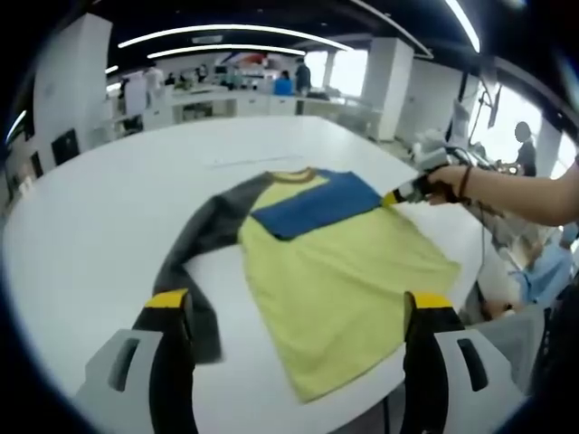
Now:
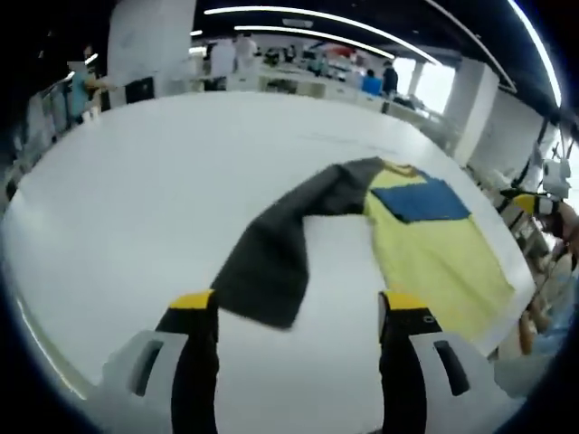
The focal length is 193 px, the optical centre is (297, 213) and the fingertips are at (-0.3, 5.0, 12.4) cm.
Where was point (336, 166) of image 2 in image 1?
[214, 199]
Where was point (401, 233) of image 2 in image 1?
[282, 253]
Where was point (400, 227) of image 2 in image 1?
[280, 247]
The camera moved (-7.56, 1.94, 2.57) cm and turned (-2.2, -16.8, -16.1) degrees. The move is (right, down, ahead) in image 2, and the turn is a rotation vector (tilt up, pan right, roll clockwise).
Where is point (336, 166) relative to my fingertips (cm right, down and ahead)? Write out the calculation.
Match in image 1: (214, 199)
Lens distortion: too large to triangulate
Estimated depth ≈ 33.8 cm
Right of the camera ≈ 7.1 cm
Down from the camera ≈ -8.4 cm
From the fingertips = (right, down, depth) - fingertips = (7.1, -8.4, 33.8) - (-0.3, 5.0, 12.4) = (7.4, -13.4, 21.4) cm
Between the fingers? no
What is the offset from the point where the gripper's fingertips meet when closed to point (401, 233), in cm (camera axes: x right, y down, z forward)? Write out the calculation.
Match in image 1: (282, 253)
Lens distortion: too large to triangulate
Estimated depth ≈ 25.9 cm
Right of the camera ≈ 15.7 cm
Down from the camera ≈ 3.1 cm
From the fingertips = (right, down, depth) - fingertips = (15.7, 3.1, 25.9) - (-0.3, 5.0, 12.4) = (16.0, -1.9, 13.5) cm
Between the fingers? no
